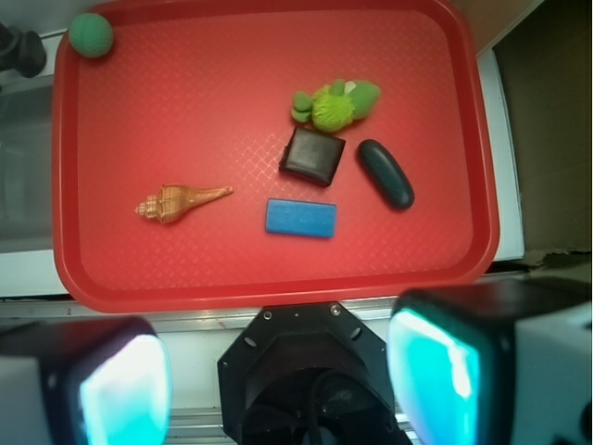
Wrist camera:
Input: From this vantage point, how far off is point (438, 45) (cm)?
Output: It's 29 centimetres away.
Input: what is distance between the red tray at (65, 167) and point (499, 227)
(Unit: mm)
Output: About 404 millimetres apart.
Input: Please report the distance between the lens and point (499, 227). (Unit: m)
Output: That's 0.27 metres.
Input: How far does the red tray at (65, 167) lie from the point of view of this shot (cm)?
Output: 27 centimetres.
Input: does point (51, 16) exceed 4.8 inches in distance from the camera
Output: Yep
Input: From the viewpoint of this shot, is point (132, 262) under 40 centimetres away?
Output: Yep
